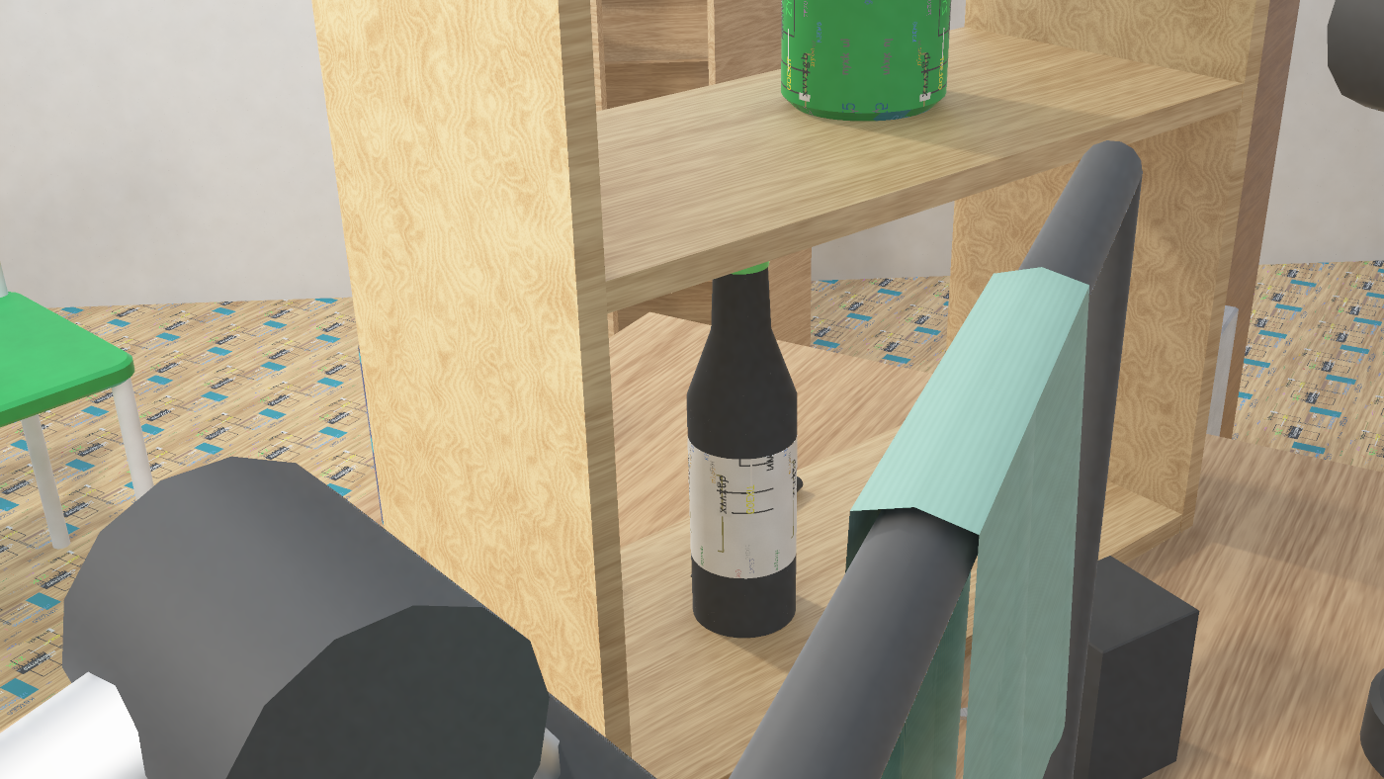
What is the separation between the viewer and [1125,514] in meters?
0.932

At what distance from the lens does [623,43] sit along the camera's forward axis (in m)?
2.831

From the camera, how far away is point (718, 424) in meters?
0.767

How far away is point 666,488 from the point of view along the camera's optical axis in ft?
3.292

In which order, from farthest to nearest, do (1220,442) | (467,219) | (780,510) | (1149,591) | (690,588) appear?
(1220,442) > (690,588) > (780,510) > (1149,591) > (467,219)

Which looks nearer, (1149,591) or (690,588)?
(1149,591)

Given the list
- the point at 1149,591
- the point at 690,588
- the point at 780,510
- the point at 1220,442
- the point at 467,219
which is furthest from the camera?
the point at 1220,442

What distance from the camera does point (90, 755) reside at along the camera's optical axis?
404 millimetres

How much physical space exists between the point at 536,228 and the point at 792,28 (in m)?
0.251

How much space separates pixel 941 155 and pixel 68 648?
0.448 metres

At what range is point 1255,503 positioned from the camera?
966 mm

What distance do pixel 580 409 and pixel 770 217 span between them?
0.122m

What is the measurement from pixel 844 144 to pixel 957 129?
0.063m

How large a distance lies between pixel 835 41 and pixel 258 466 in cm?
40.3

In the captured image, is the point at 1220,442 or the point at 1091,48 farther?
the point at 1220,442

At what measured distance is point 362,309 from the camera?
28.69 inches

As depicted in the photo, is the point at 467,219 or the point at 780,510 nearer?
the point at 467,219

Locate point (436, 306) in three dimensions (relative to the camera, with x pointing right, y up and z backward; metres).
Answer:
(-0.116, 0.037, -0.661)

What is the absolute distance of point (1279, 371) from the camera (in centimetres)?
297.7

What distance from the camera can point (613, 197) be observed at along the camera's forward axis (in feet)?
2.164

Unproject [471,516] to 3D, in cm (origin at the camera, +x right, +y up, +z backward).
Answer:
(-10.6, -6.1, -69.9)

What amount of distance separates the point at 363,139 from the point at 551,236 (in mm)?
154

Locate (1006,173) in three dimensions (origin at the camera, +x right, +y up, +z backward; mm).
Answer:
(152, 104, -703)
